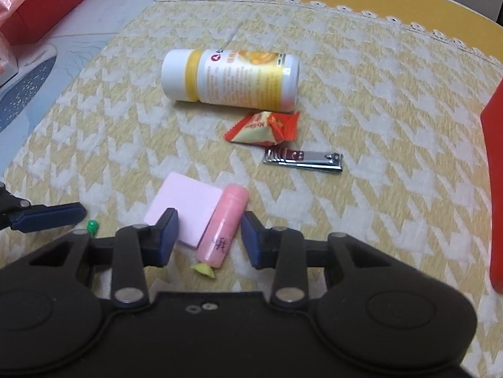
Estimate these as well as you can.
* **the small white bottle seen at (258, 80) aperture needed (centimetres):** 4.3
* **the pink tube seen at (213, 247) aperture needed (centimetres):** 1.7
* **the red snack packet seen at (266, 128) aperture needed (centimetres):** 2.4
* **distance from camera to the pink tube seen at (213, 247) (centimetres):** 15.4
* **d(the small white bottle seen at (258, 80), the pink tube seen at (213, 247)) (centimetres):** 11.7
* **depth of the red box seen at (46, 6) (centimetres):** 42.3
* **depth to the small white bottle seen at (258, 80) (centimetres):** 18.8
